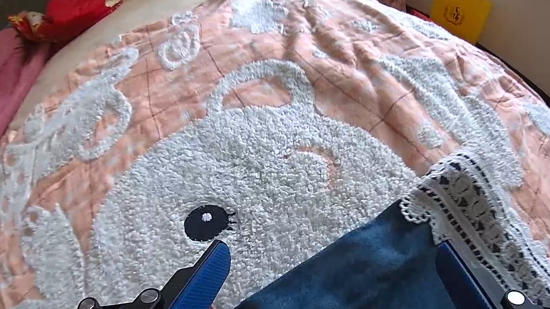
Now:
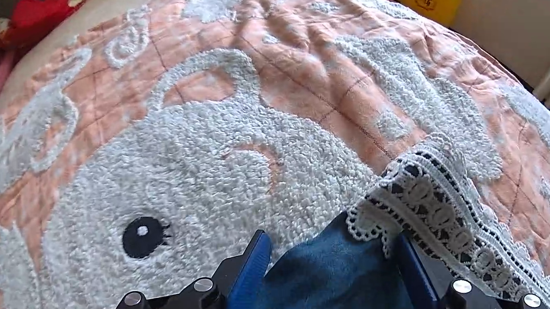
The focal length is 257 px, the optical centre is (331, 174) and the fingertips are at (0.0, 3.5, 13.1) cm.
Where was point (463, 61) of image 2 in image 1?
[491, 80]
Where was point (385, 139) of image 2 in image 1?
[425, 148]
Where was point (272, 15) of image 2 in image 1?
[318, 31]
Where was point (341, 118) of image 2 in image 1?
[388, 129]
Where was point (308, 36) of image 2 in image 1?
[354, 53]
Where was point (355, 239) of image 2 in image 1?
[407, 220]
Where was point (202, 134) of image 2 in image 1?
[265, 135]
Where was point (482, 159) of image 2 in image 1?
[505, 169]
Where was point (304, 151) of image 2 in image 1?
[357, 154]
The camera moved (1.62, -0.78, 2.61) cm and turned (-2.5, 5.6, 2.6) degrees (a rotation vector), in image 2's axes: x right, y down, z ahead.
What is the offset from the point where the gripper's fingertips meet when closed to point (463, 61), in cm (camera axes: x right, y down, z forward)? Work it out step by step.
Match in image 1: (491, 80)
Lens distortion: too large to triangulate
Depth ≈ 24.2 cm
Right of the camera ≈ 15.0 cm
Down from the camera ≈ -12.8 cm
Offset = (right, down, depth) - fingertips = (15.0, -12.8, 24.2) - (0.0, 3.5, 13.1) = (15.0, -16.3, 11.1) cm
Is that point where the fingertips would close? no
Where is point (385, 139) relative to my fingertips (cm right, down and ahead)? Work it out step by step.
Match in image 1: (425, 148)
Lens distortion: too large to triangulate
Depth ≈ 16.0 cm
Right of the camera = (x - centre x) × depth / focal length = (385 - 331) × 16.0 / 257 = 3.4 cm
Down from the camera = (y - centre y) × depth / focal length = (139 - 174) × 16.0 / 257 = -2.2 cm
Offset = (right, down, depth) - fingertips = (3.4, -2.2, 16.0) - (0.0, 3.5, 13.1) = (3.4, -5.7, 2.9) cm
Is that point where the fingertips would close? no
